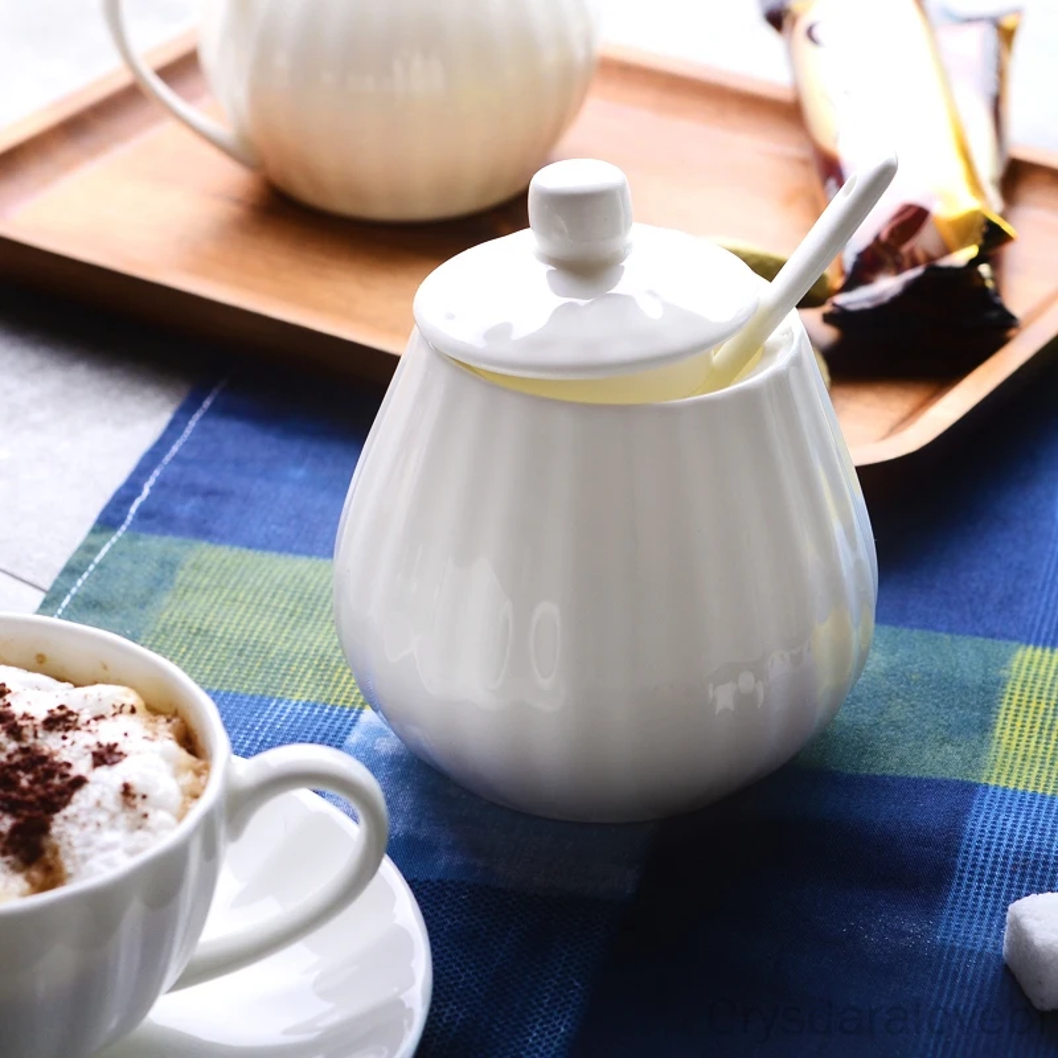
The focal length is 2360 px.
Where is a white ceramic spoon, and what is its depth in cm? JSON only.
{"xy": [802, 269], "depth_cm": 41.8}
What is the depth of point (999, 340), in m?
0.591
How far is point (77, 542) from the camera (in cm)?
55.0
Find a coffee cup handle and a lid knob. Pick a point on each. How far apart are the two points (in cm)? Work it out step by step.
Coffee cup handle: pixel (329, 894), depth ≈ 39.6 cm
Lid knob: pixel (581, 212), depth ≈ 41.0 cm
Difference in the image plane ≈ 12.4 cm
Depth difference = 41.0 - 39.6 = 1.4 cm
Total distance = √(difference in the image plane² + depth difference²) = √(12.4² + 1.4²) = 12.5 cm
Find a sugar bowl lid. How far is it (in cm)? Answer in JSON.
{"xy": [583, 288], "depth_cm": 41.3}
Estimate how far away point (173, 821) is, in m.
0.375
